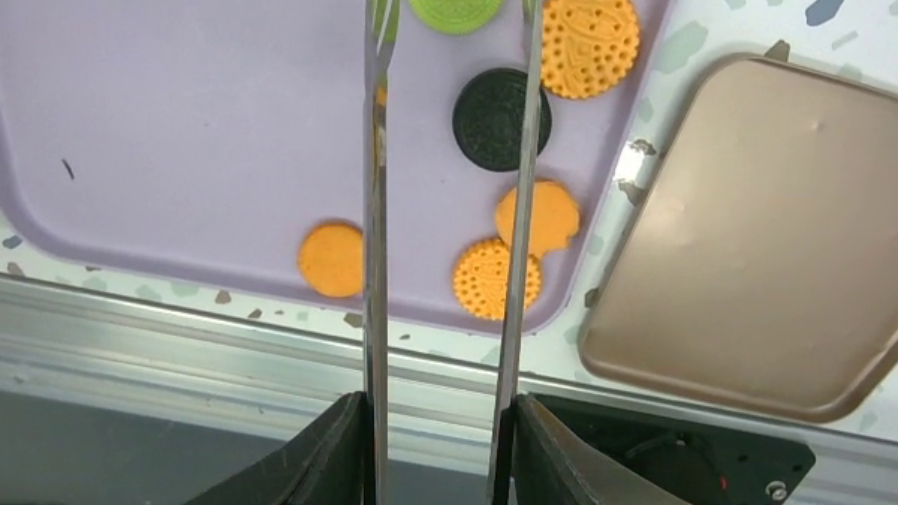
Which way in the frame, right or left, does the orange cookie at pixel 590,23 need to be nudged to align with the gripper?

left

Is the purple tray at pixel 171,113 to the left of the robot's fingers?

yes

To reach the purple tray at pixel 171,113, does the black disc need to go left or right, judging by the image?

left

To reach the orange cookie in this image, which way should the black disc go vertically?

up

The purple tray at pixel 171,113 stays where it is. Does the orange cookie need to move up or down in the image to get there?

down

